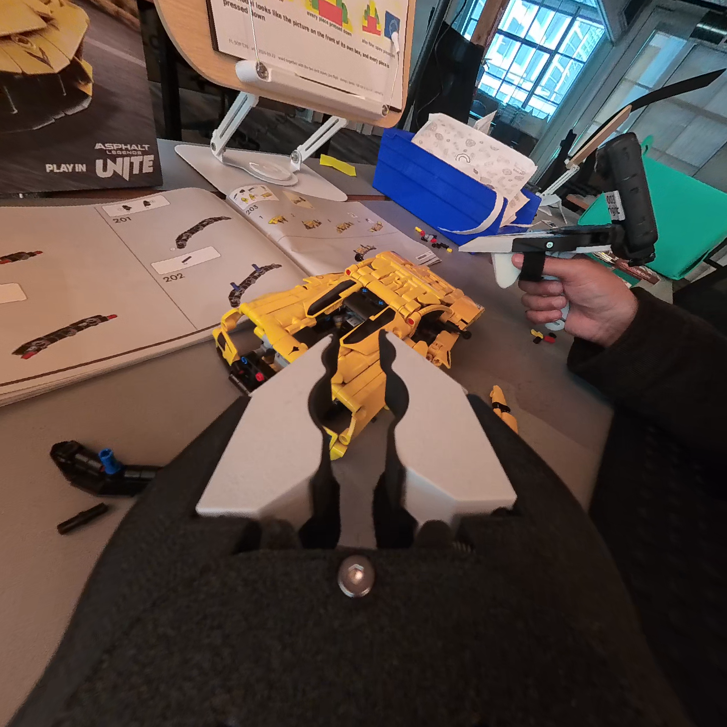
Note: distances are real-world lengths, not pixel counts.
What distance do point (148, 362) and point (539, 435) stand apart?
32.2cm

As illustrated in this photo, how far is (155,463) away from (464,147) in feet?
2.379

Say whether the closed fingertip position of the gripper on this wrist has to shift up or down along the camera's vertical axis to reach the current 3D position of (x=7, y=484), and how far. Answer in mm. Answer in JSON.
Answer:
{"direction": "down", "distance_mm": 69}

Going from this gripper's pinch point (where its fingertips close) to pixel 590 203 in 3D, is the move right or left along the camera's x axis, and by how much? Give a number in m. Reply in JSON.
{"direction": "right", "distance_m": 1.669}

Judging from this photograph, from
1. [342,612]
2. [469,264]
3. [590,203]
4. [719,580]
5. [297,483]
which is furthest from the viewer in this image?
[590,203]

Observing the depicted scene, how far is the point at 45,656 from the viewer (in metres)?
0.110

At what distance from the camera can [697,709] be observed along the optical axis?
0.151 meters

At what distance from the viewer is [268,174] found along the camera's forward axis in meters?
0.459

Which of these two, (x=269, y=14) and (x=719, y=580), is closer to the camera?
(x=719, y=580)

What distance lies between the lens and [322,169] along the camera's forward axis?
1.974 ft

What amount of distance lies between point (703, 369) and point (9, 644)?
1.625 feet

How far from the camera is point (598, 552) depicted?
0.186 ft

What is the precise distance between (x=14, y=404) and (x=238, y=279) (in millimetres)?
161

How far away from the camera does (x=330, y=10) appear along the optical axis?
1.111 ft

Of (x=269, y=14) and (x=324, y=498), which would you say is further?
(x=269, y=14)

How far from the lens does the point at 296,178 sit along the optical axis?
1.624ft

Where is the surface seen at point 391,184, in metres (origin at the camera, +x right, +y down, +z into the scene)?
(0.056, -0.354, 0.603)

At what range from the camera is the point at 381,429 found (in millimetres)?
229

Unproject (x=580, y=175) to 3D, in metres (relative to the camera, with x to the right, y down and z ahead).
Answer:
(2.314, -2.008, 3.251)

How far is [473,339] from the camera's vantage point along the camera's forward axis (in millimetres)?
361

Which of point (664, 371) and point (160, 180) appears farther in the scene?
point (160, 180)

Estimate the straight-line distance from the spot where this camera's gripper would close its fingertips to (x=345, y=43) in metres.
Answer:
0.424

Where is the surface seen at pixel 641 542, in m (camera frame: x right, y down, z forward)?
(0.192, 0.124, 0.211)

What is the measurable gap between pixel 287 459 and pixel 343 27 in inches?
19.74

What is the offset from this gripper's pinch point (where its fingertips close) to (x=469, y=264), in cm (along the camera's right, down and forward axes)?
(18.1, -15.6, 36.9)

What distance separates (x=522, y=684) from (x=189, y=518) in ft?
0.199

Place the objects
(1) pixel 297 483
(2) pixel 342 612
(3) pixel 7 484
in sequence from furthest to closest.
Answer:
1. (3) pixel 7 484
2. (1) pixel 297 483
3. (2) pixel 342 612
